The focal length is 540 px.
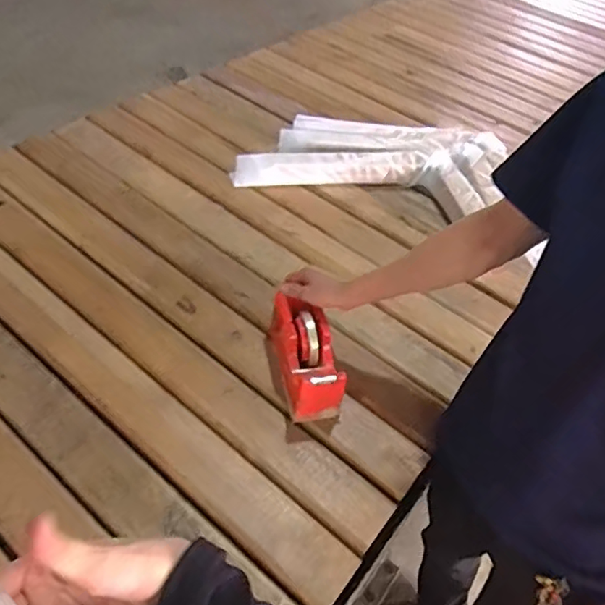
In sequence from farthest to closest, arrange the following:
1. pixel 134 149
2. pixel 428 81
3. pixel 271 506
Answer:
1. pixel 428 81
2. pixel 134 149
3. pixel 271 506

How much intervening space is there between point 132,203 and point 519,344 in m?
0.96

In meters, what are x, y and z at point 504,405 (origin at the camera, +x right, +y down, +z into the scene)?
(0.258, 0.132, 0.691)

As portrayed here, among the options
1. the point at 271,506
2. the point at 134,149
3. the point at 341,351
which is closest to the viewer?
the point at 271,506

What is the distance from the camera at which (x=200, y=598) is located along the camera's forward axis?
14.30 inches

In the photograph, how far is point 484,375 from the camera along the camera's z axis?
744mm

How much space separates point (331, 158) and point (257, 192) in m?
0.20

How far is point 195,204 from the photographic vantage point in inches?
50.54

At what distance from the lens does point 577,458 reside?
24.05 inches

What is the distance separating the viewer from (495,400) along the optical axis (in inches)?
27.92

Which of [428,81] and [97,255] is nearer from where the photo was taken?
[97,255]

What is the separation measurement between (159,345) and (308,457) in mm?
339

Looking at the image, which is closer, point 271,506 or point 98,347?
point 271,506

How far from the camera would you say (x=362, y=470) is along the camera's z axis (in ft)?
2.75

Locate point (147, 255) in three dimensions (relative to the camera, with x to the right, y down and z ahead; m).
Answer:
(-0.316, -0.097, 1.103)

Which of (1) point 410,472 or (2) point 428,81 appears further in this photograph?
(2) point 428,81

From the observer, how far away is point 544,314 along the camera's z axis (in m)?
0.63

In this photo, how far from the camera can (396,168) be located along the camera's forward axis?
4.379 feet

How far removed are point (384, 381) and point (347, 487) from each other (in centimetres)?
20.7

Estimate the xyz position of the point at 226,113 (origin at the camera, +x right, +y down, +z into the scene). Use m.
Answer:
(-0.238, -0.592, 1.694)

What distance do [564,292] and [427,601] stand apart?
3.151 feet

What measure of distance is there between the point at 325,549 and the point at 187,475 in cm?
22.7

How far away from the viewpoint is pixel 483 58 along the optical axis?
8.041 feet
